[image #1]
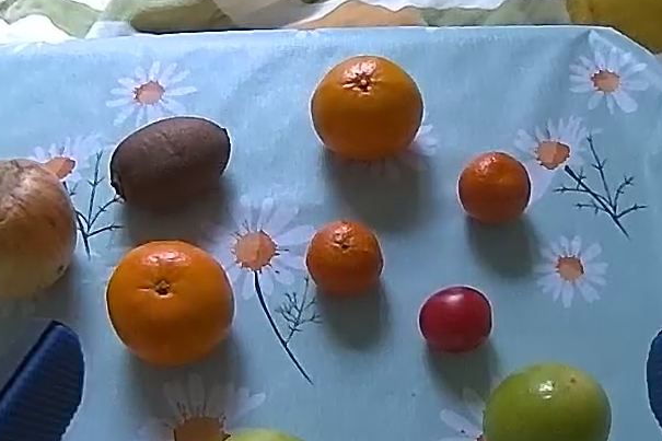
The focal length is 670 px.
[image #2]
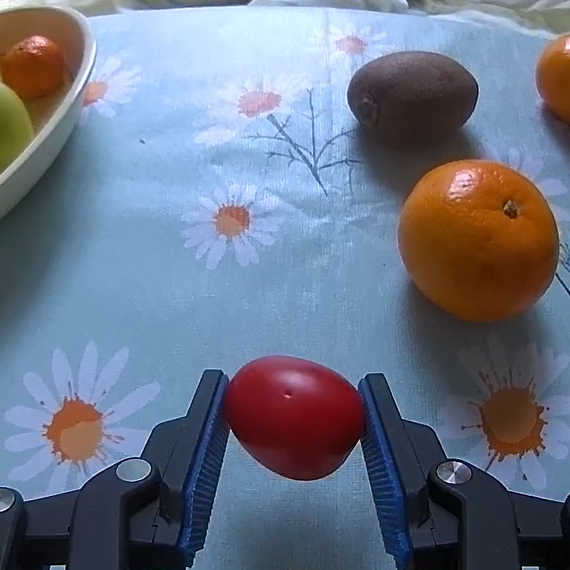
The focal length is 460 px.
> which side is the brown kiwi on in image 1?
left
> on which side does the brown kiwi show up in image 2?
right
